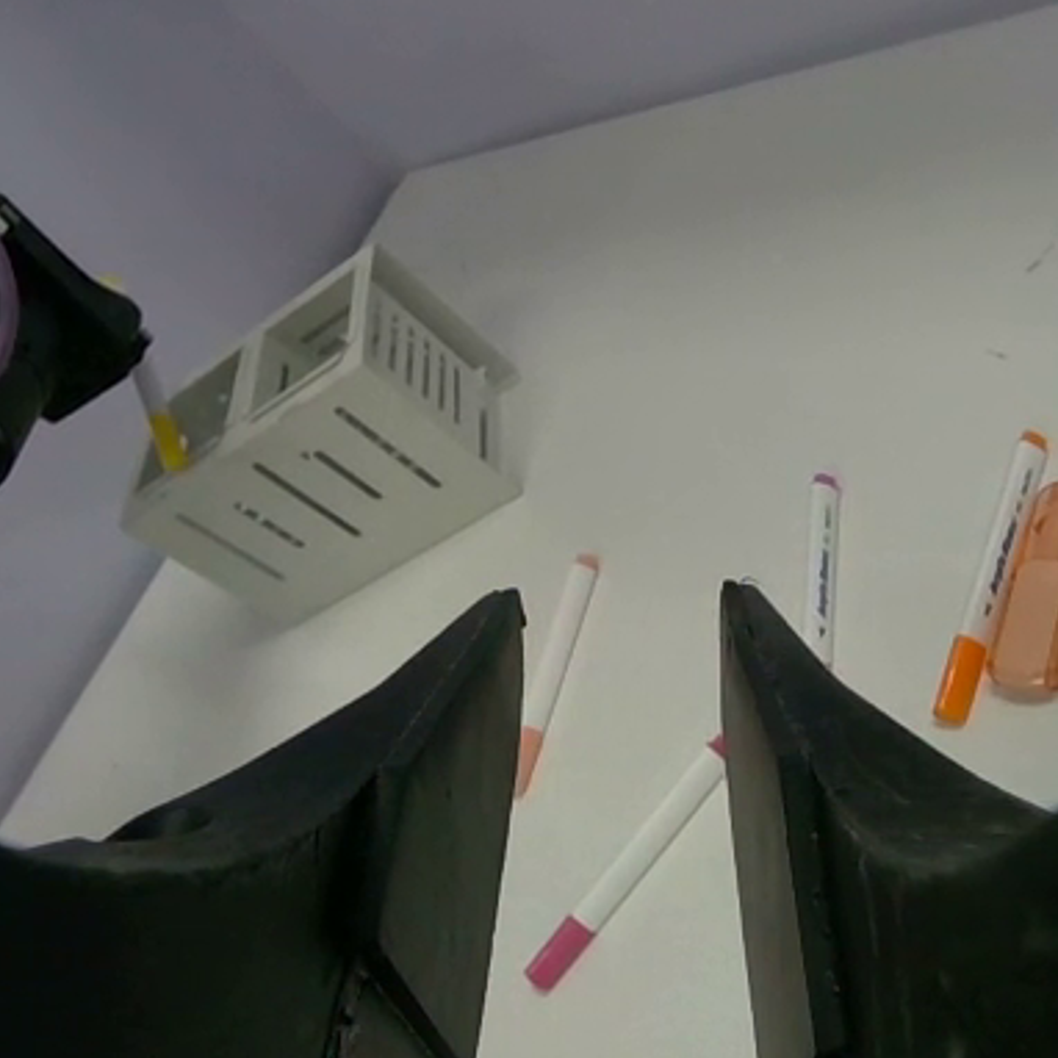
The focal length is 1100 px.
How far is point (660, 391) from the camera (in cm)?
60.1
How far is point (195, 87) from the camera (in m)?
0.865
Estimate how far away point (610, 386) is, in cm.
63.0
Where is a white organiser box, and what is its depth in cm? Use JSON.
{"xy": [342, 433], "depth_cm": 58.0}
